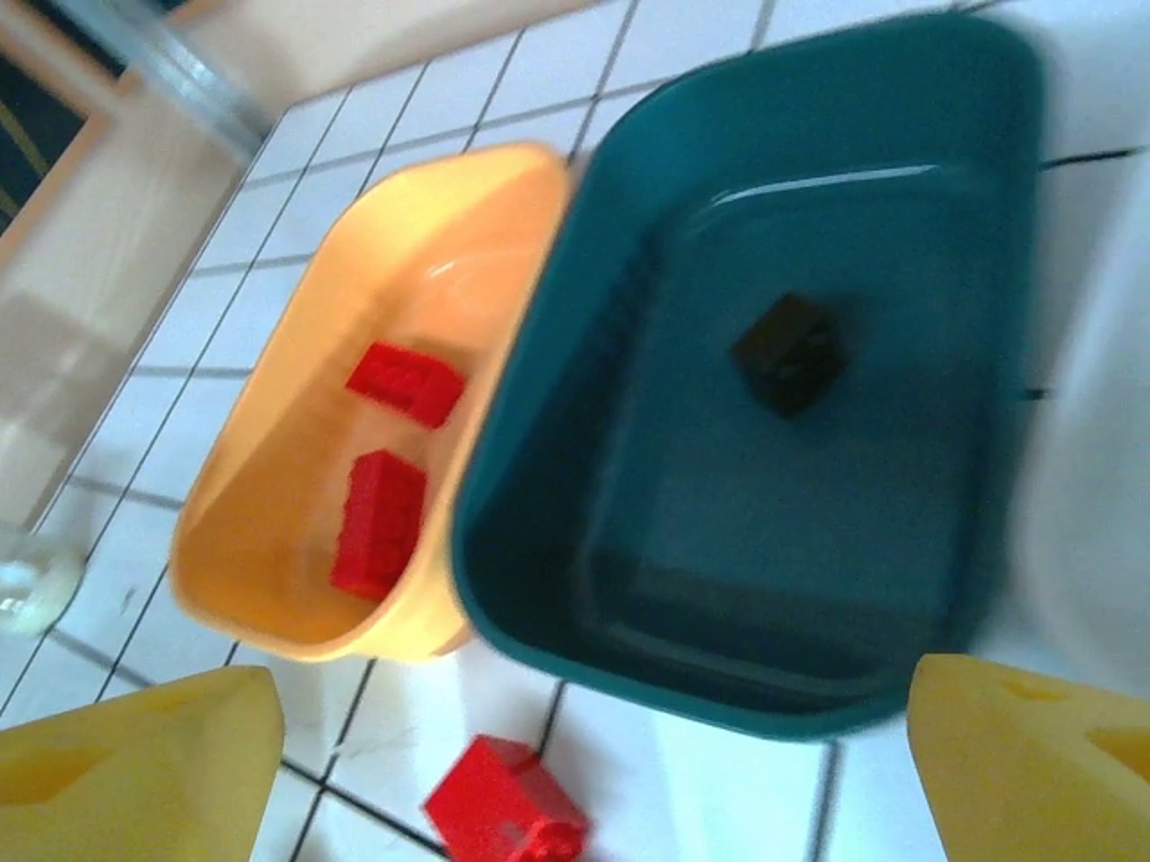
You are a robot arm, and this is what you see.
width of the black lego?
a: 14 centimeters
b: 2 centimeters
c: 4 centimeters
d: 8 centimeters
c
